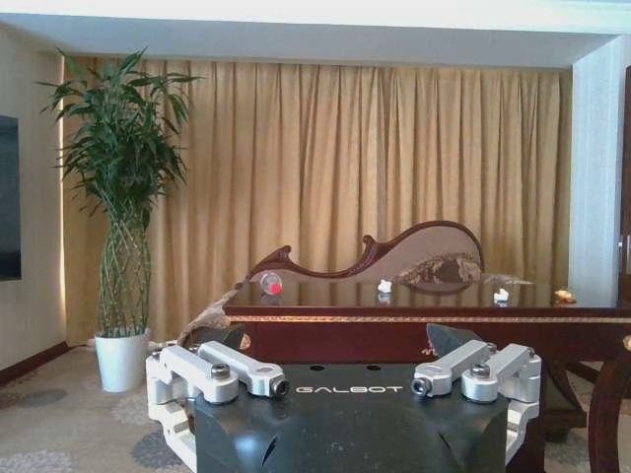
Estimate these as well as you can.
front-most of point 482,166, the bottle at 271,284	the bottle at 271,284
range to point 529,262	3.29m
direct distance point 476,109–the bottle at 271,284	2.82m
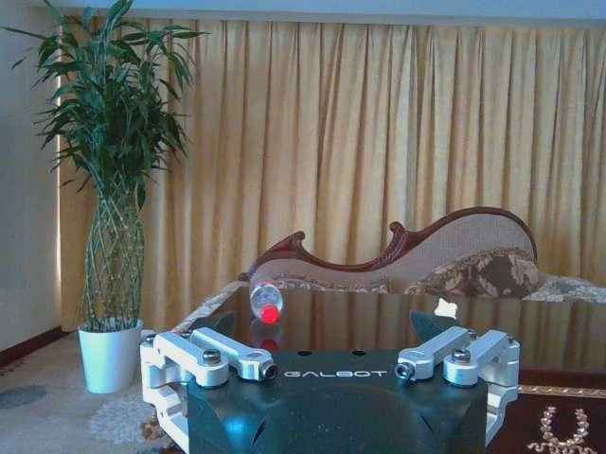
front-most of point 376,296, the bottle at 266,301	the bottle at 266,301
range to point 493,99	2.62m
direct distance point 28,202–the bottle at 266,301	2.49m
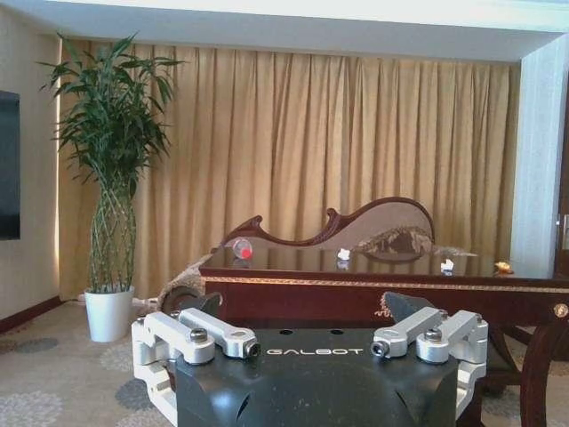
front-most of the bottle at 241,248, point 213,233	the bottle at 241,248
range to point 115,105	2.31m
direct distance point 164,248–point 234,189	0.80m
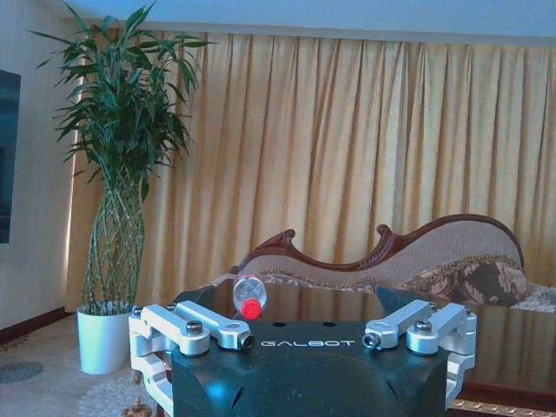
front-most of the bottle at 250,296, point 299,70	the bottle at 250,296
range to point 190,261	2.63m
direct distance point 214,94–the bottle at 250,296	2.35m
